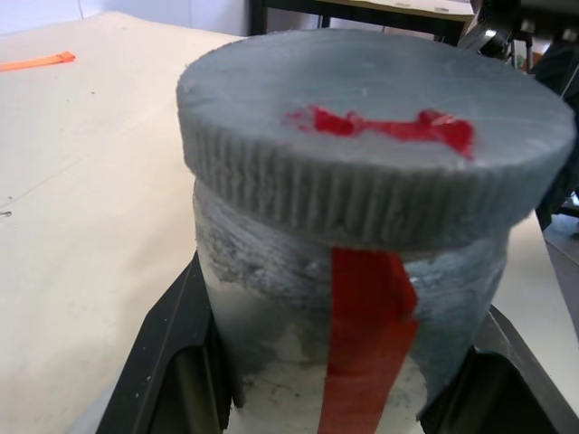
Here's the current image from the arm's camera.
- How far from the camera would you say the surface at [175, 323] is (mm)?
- 61 mm
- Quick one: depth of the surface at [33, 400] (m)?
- 0.16 m
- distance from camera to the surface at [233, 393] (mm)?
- 68 mm
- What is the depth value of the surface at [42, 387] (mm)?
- 162 mm
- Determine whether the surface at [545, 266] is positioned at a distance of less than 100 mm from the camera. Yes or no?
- No
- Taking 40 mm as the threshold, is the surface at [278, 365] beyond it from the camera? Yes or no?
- Yes
